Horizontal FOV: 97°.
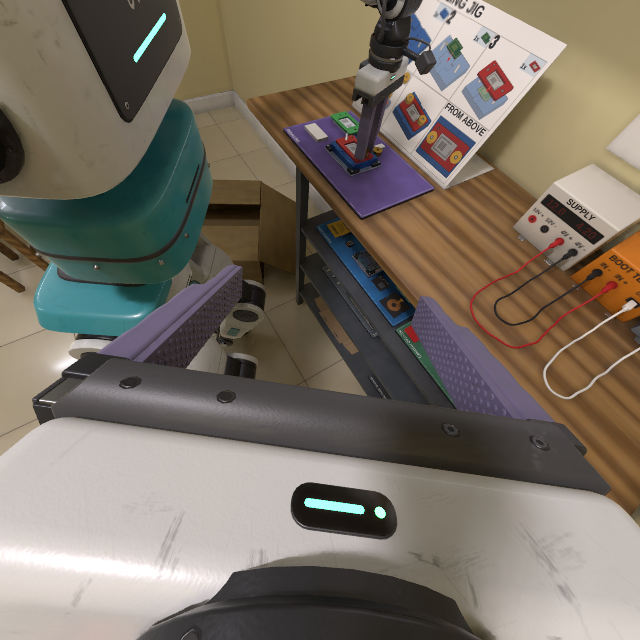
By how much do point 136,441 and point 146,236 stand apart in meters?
0.351

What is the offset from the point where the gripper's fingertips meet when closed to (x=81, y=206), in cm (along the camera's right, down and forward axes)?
(-27.2, -10.9, 10.5)

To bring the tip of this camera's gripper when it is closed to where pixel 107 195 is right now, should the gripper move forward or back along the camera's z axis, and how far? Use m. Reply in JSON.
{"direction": "forward", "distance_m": 0.116}

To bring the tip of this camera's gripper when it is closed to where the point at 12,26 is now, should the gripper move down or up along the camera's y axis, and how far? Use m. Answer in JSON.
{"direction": "up", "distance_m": 0.150}

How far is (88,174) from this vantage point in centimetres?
23.2

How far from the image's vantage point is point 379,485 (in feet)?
0.182

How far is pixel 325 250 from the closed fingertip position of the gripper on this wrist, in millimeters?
757

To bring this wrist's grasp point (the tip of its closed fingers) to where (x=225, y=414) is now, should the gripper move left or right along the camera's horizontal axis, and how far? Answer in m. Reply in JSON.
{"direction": "left", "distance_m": 0.029}

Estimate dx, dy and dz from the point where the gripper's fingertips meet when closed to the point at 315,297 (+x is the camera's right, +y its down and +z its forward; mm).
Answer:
(-28, -89, 1121)

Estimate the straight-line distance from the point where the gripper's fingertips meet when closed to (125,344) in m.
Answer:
0.134

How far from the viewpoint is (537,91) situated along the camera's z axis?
0.644m

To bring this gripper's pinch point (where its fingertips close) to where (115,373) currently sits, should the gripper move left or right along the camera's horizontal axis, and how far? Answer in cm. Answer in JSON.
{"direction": "left", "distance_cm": 6.0}

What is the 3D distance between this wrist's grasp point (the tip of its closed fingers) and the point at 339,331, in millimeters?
1053

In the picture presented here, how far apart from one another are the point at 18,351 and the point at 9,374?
0.104 m

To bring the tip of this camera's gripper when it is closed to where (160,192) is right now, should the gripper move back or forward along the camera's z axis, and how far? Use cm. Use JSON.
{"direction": "forward", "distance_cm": 12.8}

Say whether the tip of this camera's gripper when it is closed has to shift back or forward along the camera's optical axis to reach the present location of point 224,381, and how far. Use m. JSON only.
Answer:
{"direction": "back", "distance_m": 0.131}

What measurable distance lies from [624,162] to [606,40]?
0.225m

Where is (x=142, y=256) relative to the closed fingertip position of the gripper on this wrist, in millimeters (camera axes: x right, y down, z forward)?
(-231, -63, 147)

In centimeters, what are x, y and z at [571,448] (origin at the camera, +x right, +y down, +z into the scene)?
(6.6, 3.4, 7.4)

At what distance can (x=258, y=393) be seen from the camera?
7.4 cm
